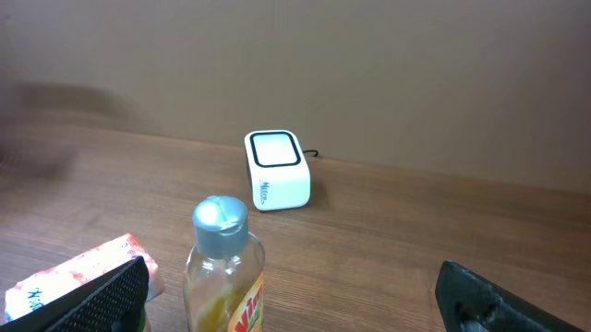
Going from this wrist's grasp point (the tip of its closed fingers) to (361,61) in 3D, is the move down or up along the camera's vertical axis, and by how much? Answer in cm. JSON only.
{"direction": "up", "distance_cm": 22.5}

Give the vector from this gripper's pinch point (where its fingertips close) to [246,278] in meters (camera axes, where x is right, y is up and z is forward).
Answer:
(-0.028, -0.033, 0.086)

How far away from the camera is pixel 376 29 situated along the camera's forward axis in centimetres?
51.6

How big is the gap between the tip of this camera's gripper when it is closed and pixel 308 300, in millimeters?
243

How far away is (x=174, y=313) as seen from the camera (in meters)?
0.29

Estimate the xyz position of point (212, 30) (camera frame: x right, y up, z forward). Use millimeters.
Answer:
(-157, 265, 586)

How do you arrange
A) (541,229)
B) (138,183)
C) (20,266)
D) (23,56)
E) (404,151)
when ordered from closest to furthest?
(20,266) → (541,229) → (138,183) → (404,151) → (23,56)

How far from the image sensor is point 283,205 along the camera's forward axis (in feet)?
1.50

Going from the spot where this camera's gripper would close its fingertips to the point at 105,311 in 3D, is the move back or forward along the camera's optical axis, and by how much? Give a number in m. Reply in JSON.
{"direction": "back", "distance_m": 0.021}

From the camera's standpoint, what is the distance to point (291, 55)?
571 millimetres

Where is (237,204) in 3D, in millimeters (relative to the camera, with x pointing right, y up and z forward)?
(-32, -23, 175)

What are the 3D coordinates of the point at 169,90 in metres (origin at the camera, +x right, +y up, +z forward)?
(-0.276, 0.168, 0.670)

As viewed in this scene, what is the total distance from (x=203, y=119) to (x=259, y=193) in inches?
12.64

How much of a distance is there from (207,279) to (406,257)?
285 mm

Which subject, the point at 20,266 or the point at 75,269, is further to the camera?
the point at 20,266

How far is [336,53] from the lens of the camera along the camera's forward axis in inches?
21.58

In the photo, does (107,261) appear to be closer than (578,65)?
Yes

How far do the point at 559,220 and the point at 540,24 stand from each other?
307 mm

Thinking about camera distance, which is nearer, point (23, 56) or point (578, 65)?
point (578, 65)

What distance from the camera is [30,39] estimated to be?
0.70m

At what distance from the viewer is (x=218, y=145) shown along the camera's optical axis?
2.252ft

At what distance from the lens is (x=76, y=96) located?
740 mm

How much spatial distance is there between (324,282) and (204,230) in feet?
0.71

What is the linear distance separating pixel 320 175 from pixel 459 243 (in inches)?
10.08

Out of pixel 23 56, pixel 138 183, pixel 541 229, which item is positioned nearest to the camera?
pixel 541 229

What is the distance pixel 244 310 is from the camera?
18.5 cm

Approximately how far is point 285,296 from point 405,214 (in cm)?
24.6
